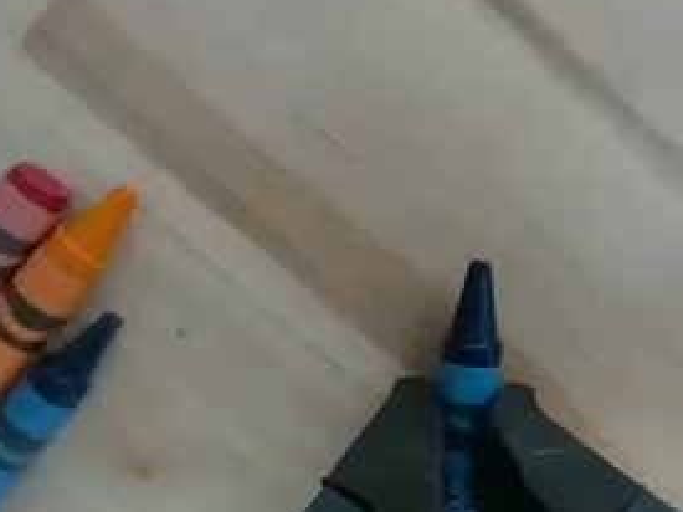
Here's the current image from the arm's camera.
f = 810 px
What's the depth of the surface at (127,403) in this frame?

113 mm

How far would I have to move to get from the surface at (140,120) to the surface at (274,58) in a straight line?

20 mm

For this image, determine the depth of the surface at (413,70).

107 mm

Compute the depth of the surface at (242,210) in camera coordinates.

110 mm

Straight-line distance, the surface at (542,90) to the surface at (413,70)?

17 mm

